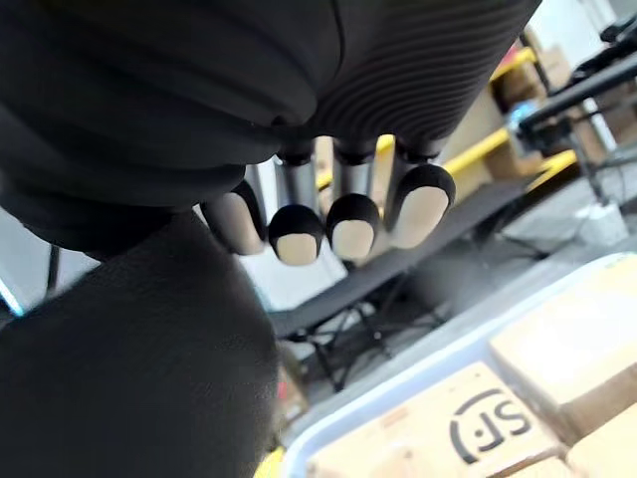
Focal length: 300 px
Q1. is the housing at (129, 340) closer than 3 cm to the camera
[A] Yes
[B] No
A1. [B]

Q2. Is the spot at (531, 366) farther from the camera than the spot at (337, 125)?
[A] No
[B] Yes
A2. [B]

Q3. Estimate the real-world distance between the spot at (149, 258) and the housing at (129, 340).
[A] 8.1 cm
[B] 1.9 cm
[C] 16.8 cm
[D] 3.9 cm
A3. [B]

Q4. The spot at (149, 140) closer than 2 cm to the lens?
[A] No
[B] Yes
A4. [A]

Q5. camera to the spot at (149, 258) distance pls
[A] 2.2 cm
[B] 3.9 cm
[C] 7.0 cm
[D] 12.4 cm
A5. [C]

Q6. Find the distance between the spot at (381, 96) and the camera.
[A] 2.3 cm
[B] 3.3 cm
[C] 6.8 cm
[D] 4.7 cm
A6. [C]

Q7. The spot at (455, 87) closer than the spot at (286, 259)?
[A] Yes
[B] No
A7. [A]

